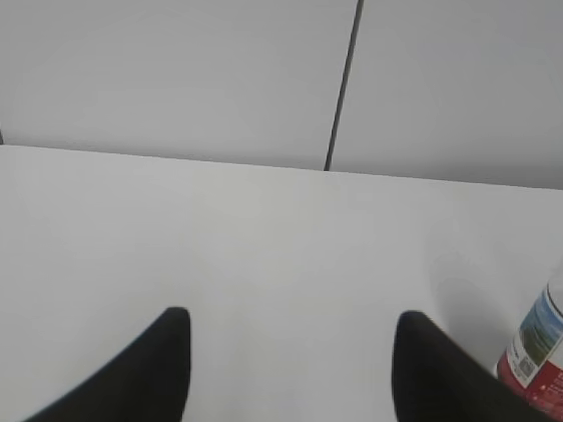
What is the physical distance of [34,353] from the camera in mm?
378

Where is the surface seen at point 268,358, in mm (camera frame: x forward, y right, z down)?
(396, -10, 118)

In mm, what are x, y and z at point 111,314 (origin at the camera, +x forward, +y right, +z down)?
(414, -141, 86)

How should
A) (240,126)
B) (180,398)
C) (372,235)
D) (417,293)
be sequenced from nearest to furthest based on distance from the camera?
(180,398)
(417,293)
(372,235)
(240,126)

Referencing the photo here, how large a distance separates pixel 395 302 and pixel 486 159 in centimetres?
30.6

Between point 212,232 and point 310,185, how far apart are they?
0.15 m

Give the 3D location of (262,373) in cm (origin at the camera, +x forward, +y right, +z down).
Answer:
(38.4, -1.4, 12.6)

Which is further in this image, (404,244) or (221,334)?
(404,244)

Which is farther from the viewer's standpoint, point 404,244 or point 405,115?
point 405,115

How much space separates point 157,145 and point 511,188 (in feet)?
1.52

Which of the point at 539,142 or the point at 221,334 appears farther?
the point at 539,142

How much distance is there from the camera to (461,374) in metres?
0.09

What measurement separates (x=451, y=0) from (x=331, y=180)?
0.24 meters

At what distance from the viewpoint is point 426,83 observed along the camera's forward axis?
590 mm

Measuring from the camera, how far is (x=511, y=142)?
2.124 ft

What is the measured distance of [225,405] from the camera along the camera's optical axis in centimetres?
36.0

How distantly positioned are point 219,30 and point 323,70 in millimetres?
125

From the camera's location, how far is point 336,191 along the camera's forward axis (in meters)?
0.60

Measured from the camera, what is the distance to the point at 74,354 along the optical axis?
0.38 meters

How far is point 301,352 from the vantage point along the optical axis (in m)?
0.40

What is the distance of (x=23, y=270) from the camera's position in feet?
1.46

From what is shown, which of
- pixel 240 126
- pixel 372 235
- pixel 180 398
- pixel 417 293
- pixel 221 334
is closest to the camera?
pixel 180 398

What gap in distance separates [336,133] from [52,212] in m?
0.34
